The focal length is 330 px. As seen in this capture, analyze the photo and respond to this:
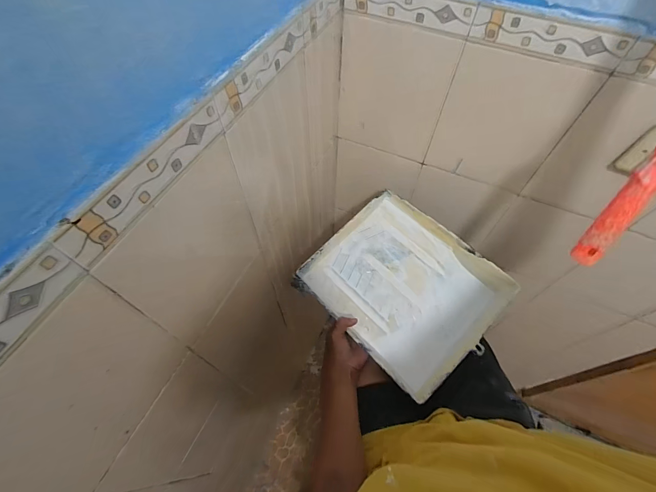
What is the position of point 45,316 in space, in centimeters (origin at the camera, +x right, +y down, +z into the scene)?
(-21.9, 5.5, 25.4)

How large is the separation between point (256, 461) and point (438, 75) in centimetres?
137.9

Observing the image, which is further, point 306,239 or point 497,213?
point 306,239

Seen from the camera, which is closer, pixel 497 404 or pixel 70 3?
pixel 70 3

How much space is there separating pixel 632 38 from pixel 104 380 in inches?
28.96

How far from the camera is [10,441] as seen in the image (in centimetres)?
26.4

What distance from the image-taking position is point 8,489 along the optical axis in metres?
0.28

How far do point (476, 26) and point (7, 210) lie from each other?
57.2cm

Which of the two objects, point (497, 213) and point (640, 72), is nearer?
point (640, 72)

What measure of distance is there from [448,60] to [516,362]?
865 millimetres

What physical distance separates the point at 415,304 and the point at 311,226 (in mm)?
305

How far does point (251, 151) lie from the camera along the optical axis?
0.43 metres

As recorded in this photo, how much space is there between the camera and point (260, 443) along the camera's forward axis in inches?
48.75

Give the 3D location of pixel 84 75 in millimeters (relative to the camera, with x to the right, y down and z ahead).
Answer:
(-166, -116, 222)

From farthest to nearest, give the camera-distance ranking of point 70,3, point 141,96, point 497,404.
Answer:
point 497,404, point 141,96, point 70,3

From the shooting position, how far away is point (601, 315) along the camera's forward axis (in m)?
0.85

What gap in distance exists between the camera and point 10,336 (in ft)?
0.77

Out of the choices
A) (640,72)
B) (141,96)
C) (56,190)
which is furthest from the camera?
(640,72)

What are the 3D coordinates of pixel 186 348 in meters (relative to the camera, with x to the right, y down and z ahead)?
(-0.204, 0.147, 0.470)

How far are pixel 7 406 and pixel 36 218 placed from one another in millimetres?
149

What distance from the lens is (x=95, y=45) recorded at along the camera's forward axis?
22.4 cm

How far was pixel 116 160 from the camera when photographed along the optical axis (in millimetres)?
271

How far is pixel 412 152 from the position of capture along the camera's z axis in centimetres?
69.1
